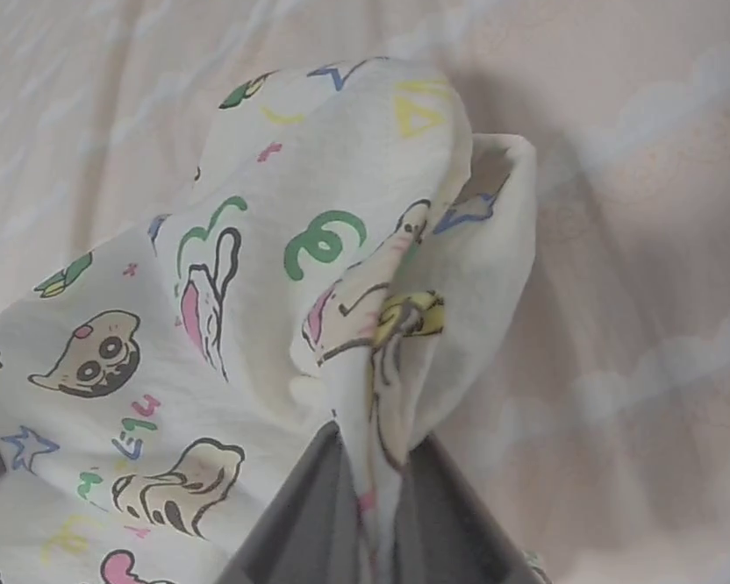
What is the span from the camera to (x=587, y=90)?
0.445 feet

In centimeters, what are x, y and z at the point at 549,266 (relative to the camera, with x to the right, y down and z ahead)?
(6.1, -0.7, 14.6)

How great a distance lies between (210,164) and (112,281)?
2.91 inches

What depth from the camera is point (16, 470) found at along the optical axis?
14.0 centimetres

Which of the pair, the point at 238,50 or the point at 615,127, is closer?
the point at 615,127

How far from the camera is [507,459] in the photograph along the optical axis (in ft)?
0.509

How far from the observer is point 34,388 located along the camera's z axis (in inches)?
5.98

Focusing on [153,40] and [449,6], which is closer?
[449,6]

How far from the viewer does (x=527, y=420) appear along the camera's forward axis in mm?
151

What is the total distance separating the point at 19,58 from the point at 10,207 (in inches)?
8.13

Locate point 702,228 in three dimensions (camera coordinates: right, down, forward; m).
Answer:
(0.105, -0.015, 0.121)

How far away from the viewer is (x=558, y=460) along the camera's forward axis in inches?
5.78

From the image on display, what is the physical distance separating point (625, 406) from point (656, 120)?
0.305ft

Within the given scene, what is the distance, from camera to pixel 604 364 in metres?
0.139

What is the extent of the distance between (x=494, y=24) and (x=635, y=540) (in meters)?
0.192

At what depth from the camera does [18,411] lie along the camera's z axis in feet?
0.483

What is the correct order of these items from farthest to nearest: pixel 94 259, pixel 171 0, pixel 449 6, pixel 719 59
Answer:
pixel 171 0 → pixel 94 259 → pixel 449 6 → pixel 719 59

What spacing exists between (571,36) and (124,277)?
207 millimetres

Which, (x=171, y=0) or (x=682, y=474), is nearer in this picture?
(x=682, y=474)

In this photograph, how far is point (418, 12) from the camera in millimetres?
163

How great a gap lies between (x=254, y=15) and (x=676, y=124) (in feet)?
0.690

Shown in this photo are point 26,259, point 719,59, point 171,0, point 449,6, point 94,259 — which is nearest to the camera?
point 719,59

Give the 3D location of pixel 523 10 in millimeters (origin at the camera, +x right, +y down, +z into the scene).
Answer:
(61, -103, 143)
